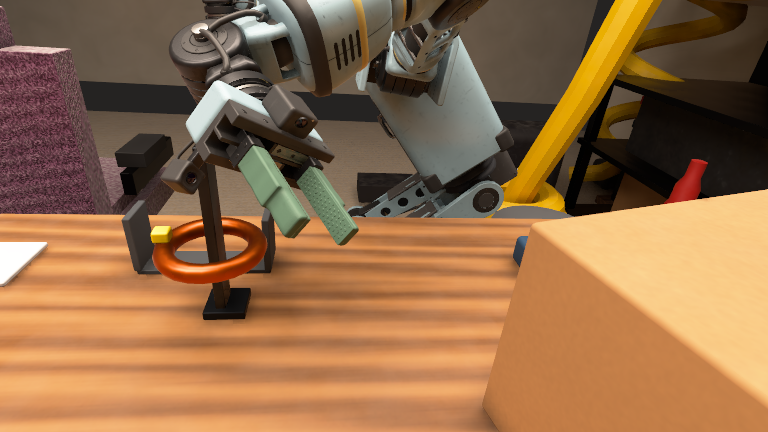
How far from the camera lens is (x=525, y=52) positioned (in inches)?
198.94

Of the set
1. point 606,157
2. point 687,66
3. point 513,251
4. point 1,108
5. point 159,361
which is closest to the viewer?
point 159,361

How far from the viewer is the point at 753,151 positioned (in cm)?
153.4

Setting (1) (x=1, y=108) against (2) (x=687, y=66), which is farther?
(2) (x=687, y=66)

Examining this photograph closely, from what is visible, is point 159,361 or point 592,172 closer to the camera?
point 159,361

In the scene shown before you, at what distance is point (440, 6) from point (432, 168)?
1.895ft

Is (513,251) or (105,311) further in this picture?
(513,251)

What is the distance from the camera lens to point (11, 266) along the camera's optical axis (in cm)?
56.7

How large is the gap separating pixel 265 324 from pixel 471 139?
0.705 metres

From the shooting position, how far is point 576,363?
304 mm

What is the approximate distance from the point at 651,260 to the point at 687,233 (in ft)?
0.230

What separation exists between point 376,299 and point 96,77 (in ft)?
17.757

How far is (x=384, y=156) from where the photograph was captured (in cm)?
325.2

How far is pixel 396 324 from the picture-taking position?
535 mm

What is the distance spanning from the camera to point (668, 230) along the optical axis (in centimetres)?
33.7

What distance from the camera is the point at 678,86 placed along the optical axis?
6.600ft

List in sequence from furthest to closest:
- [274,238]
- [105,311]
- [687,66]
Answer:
[687,66], [274,238], [105,311]

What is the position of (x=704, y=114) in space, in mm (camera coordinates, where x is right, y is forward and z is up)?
(1210, 1588, 383)

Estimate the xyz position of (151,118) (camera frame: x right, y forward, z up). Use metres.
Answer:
(-2.020, 3.654, 0.847)

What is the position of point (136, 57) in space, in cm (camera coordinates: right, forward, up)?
(-270.5, 459.7, 173.2)

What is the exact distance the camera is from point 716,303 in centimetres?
25.6

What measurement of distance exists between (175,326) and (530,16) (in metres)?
5.361

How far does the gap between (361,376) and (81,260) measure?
44.7 centimetres
